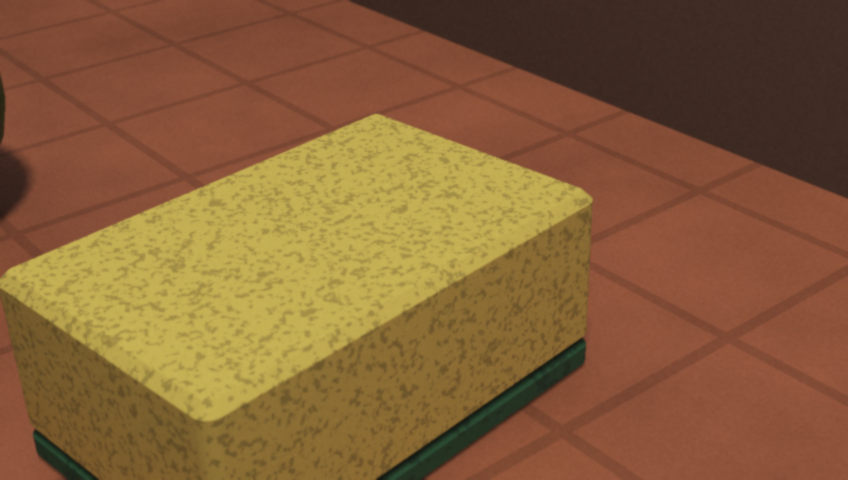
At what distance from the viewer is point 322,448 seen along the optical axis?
0.196 m

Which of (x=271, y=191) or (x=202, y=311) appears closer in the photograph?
(x=202, y=311)

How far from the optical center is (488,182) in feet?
0.777

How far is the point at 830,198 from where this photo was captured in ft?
1.029

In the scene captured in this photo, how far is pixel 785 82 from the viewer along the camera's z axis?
0.550 meters

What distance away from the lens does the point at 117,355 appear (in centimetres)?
19.0

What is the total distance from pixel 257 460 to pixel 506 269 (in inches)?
2.34

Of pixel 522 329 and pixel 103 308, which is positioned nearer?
pixel 103 308

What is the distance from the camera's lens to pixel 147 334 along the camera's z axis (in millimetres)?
193

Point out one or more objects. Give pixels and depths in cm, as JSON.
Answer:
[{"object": "sponge", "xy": [306, 316], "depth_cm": 19.6}]

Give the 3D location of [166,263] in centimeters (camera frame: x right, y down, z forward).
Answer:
(-4.5, 0.4, 21.2)

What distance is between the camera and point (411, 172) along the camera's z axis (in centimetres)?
24.2

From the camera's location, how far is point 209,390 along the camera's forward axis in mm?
179

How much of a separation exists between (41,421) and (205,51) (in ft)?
0.735

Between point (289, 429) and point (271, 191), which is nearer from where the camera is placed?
point (289, 429)

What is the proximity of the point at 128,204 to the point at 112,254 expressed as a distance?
10.9 cm

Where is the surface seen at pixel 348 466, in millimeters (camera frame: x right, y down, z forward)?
(-13, 38, 203)

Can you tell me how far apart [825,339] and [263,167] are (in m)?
0.124
